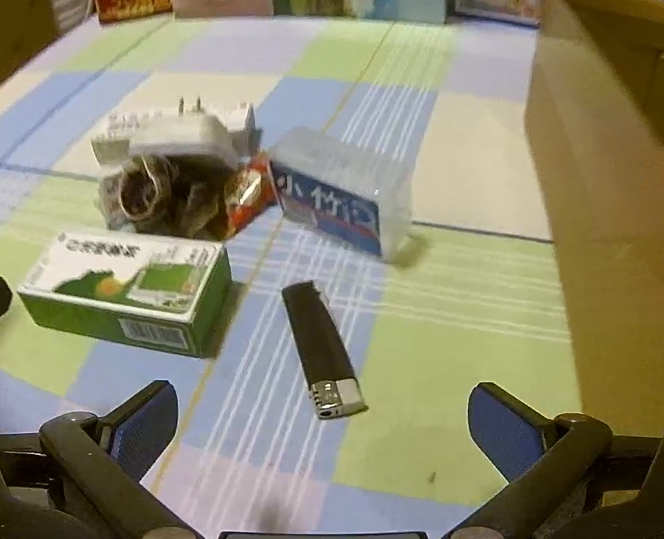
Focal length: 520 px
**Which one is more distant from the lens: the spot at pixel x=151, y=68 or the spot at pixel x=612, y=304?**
The spot at pixel x=151, y=68

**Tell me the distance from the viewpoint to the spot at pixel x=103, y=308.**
255 mm

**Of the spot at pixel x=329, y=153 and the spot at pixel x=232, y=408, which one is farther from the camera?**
The spot at pixel x=329, y=153

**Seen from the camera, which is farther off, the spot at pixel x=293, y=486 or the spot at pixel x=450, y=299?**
The spot at pixel x=450, y=299

